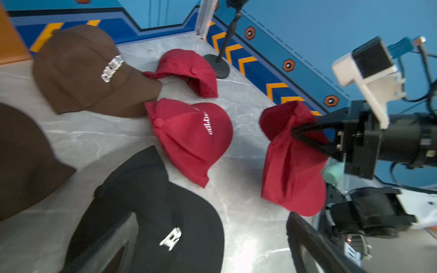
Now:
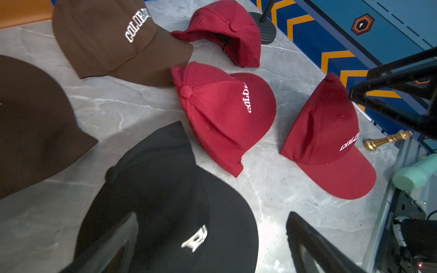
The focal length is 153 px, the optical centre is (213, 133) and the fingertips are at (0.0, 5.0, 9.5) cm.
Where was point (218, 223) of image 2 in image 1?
[191, 225]
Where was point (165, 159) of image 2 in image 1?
[144, 176]
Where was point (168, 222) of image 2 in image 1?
[148, 224]
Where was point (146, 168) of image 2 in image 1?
[130, 183]
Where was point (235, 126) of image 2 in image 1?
[200, 146]
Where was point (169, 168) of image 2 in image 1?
[147, 182]
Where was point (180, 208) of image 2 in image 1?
[157, 213]
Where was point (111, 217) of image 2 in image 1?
[102, 224]
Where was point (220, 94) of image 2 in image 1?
[186, 123]
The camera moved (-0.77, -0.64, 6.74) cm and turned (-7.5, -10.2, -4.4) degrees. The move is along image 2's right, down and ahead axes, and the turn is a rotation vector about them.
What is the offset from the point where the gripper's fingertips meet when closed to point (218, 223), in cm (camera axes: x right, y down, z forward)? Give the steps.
Same point in image 1: (191, 225)
Lens distortion: small
Without the rotation = (191, 225) rotated by (7.5, 10.2, 4.4) degrees = (213, 198)
Parallax in y = 198 − 223 = -25 px
Pixels from centre = 198 − 133 = 65 px
Depth = (focal length × move down − pixels from centre × move ahead) / parallax = (153 × (-0.64) − 65 × 6.74) / (-25) = (-97.92 − 438.1) / (-25) = -536.02 / (-25) = 21.4 cm
Right of the camera ≈ 0.7 cm
Down from the camera ≈ 11.7 cm
From the fingertips = (right, down, depth) − fingertips = (0.7, 11.7, 21.4) − (0.0, 5.0, 9.5) = (0.7, 6.7, 11.9) cm
If I closed now, would that point be between the fingertips? no
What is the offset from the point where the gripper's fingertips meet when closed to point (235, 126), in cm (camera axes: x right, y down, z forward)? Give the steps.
Same point in image 1: (200, 146)
Lens distortion: small
Without the rotation = (200, 146) rotated by (7.5, 10.2, 4.4) degrees = (227, 126)
Parallax in x = 227 − 235 = -8 px, too small to triangulate
Depth by eye ≈ 23.4 cm
Right of the camera = (x − centre x) × depth / focal length = (235 − 213) × 23.4 / 153 = 3.4 cm
Down from the camera = (y − centre y) × depth / focal length = (126 − 133) × 23.4 / 153 = -1.1 cm
From the fingertips = (right, down, depth) − fingertips = (3.4, -1.1, 23.4) − (0.0, 5.0, 9.5) = (3.4, -6.1, 13.9) cm
If I closed now, would that point be between the fingertips? no
